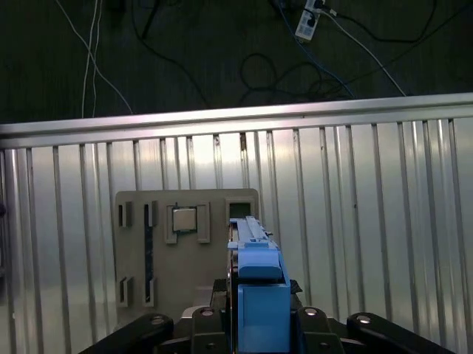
If the image is turned a quarter turn counterclockwise, does the disk end up lower or higher than the chip located at column 185, row 218?
higher

If the wrist camera were rolled a full turn about its viewing axis before the shot, which side of the chip located at column 185, row 218 would the disk appear on, left or right?
right

Someone says the disk is farther from the camera than the chip located at column 185, row 218. Are they right?
no

A robot ignoring depth compares the image sizes of the disk and the chip located at column 185, row 218. Would it overestimate or underestimate the true size of the disk relative to the chip located at column 185, row 218?
overestimate

